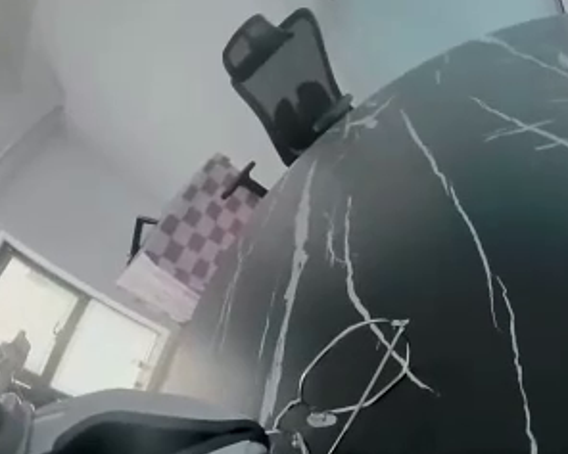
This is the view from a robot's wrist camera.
1. Estimate depth: the surface at column 340, row 313.
Around 0.19 m
2. In this image, is the surface at column 75, row 297 over 4 m away from the camera? Answer yes or no.
No
3. Is the surface at column 229, row 359 nearer than 0.39 m to the camera or not? Answer yes or no.
Yes
4. Depth reading at the surface at column 296, row 69?
Around 1.31 m
5. Judging by depth only, is the surface at column 528, row 213 nearer to the viewer than the surface at column 119, row 182? Answer yes or no.
Yes
6. How far is the surface at column 179, row 140 from me, looking through this camera?
Around 2.29 m
